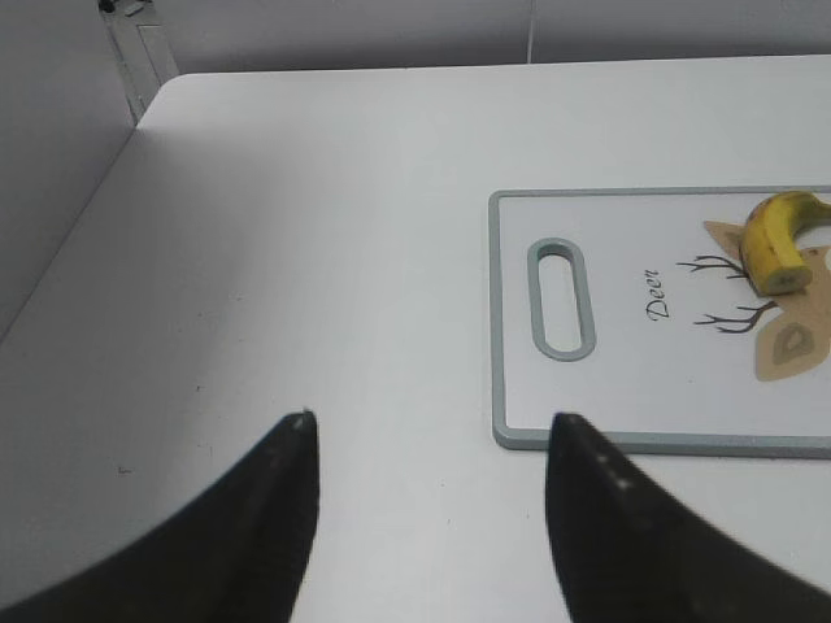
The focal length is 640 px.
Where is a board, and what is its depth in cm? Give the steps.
Position in the image: (665, 370)
Edges: (491, 323), (769, 323)
Apparent size = 769 − 491 = 278 px
Actual size ≈ 17.9 cm
Distance = focal length × actual size / apparent size = 640 × 17.9 / 278 = 41.2 cm
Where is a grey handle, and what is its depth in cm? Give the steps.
Position in the image: (547, 247)
Edges: (530, 304), (588, 296)
Apparent size = √((588 − 530)² + (304 − 296)²) = 59 px
Actual size ≈ 4.0 cm
Distance = focal length × actual size / apparent size = 640 × 4.0 / 59 = 43.4 cm
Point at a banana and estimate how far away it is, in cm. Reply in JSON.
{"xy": [777, 269], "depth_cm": 41.4}
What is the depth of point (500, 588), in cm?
32.8
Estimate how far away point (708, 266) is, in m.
0.454
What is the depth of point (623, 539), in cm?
8.1
